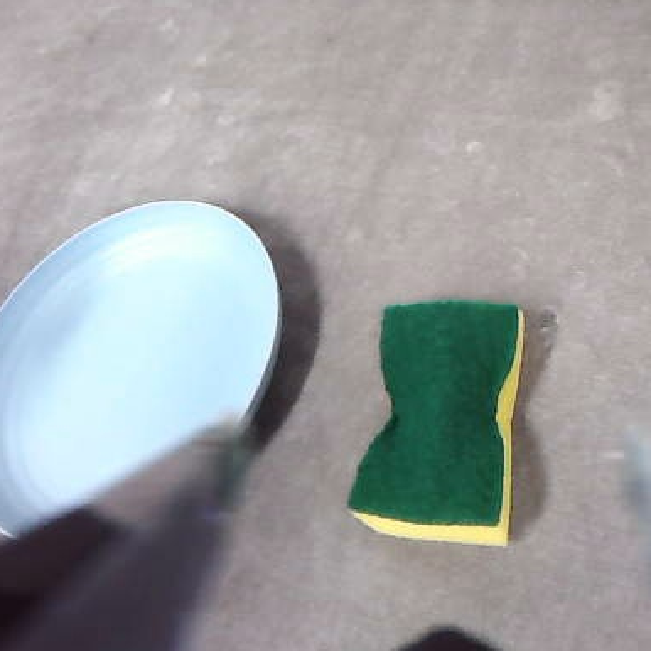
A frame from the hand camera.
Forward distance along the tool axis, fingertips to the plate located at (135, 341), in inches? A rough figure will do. 11 inches
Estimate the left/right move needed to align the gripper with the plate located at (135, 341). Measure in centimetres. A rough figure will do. Left: 17 centimetres
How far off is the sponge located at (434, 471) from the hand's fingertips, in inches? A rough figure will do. 7 inches
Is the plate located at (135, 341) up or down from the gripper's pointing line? Down
